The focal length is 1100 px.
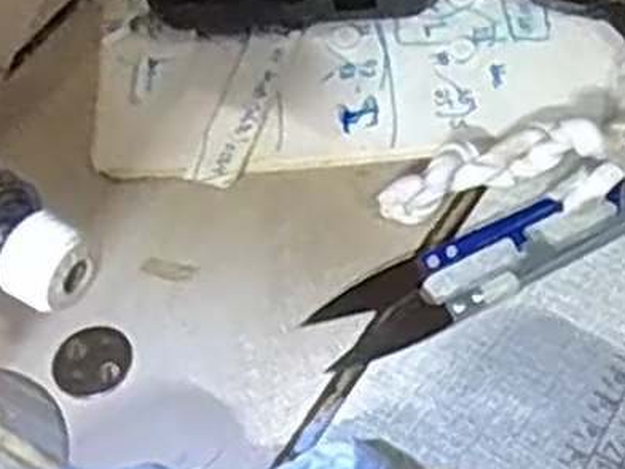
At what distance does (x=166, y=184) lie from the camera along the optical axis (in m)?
0.392

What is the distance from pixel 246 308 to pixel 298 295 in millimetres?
18

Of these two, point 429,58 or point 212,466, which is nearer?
point 212,466

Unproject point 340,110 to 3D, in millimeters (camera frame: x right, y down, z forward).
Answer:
(10, -45, 403)

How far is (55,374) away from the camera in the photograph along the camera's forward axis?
0.362m

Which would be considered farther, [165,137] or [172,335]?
[165,137]

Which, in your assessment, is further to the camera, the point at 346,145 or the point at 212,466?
the point at 346,145

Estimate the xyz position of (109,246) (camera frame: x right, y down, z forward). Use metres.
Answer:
(-0.067, 0.004, 0.381)

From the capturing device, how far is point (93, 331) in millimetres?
368

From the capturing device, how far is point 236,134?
39.8 cm

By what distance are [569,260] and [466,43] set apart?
10.1 cm

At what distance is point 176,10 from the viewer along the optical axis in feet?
1.417

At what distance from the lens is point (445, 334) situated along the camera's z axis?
1.154ft

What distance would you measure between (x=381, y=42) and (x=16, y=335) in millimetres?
168

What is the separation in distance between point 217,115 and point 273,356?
97mm

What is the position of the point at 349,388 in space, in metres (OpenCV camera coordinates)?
(0.012, 0.048, 0.348)

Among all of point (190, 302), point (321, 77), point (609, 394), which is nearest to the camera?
point (609, 394)

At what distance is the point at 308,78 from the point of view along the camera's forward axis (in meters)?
0.412

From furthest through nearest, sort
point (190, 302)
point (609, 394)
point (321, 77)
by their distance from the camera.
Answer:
point (321, 77)
point (190, 302)
point (609, 394)

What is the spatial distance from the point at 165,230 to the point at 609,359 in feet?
0.508

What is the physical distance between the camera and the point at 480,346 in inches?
13.71

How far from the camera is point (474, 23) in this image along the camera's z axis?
16.51 inches
